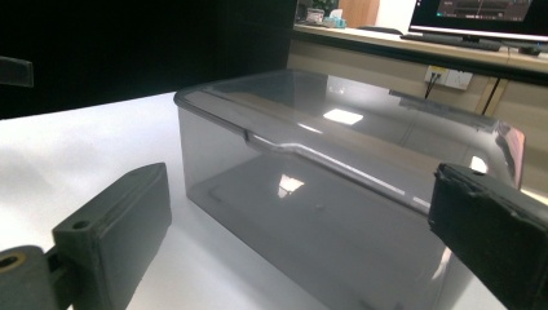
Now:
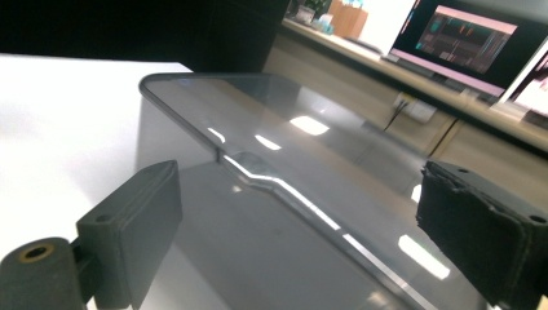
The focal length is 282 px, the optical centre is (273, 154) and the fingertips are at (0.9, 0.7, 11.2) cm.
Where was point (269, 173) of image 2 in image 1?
[291, 139]
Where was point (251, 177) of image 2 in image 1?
[276, 146]
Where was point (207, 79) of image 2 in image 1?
[231, 84]
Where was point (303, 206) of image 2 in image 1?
[334, 163]
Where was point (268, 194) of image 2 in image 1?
[292, 154]
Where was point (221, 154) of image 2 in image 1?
[250, 134]
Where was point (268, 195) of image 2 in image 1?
[292, 155]
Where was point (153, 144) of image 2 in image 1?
[195, 150]
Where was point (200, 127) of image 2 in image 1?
[227, 117]
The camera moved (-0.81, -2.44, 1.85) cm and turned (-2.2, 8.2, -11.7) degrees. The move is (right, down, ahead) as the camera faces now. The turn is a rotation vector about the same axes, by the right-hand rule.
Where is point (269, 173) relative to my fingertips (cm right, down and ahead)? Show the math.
In image 1: (291, 139)
Lens distortion: small
Corrected for the turn = (291, 139) rotated by (2.2, -8.2, 11.7) degrees = (255, 128)
Shift in y = 128 − 173 = -45 px
Pixels from centre = 128 − 154 = -26 px
Depth = (focal length × move down − pixels from centre × move ahead) ÷ shift = (282 × (-2.44) − (-26) × 1.85) ÷ (-45) = (-688.08 − (-48.1)) ÷ (-45) = -639.98 ÷ (-45) = 14.2 cm
Right of the camera = (x − centre x) × depth ÷ focal length = (269 − 273) × 14.2 ÷ 282 = -0.2 cm
Down from the camera = (y − centre y) × depth ÷ focal length = (173 − 154) × 14.2 ÷ 282 = 1.0 cm
Offset = (right, down, depth) − fingertips = (-0.2, 1.0, 14.2) − (0.9, 0.7, 11.2) = (-1.1, 0.3, 3.0) cm
Between the fingers? no
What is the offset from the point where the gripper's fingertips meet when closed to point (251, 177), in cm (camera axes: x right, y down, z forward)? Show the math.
In image 1: (276, 146)
Lens distortion: small
Corrected for the turn = (276, 146) rotated by (2.2, -8.2, 11.7) degrees = (238, 132)
Shift in y = 132 − 177 = -45 px
Pixels from centre = 132 − 154 = -22 px
Depth = (focal length × move down − pixels from centre × move ahead) ÷ shift = (282 × (-2.44) − (-22) × 1.85) ÷ (-45) = (-688.08 − (-40.7)) ÷ (-45) = -647.38 ÷ (-45) = 14.4 cm
Right of the camera = (x − centre x) × depth ÷ focal length = (251 − 273) × 14.4 ÷ 282 = -1.1 cm
Down from the camera = (y − centre y) × depth ÷ focal length = (177 − 154) × 14.4 ÷ 282 = 1.2 cm
Offset = (right, down, depth) − fingertips = (-1.1, 1.2, 14.4) − (0.9, 0.7, 11.2) = (-2.0, 0.5, 3.2) cm
Between the fingers? no
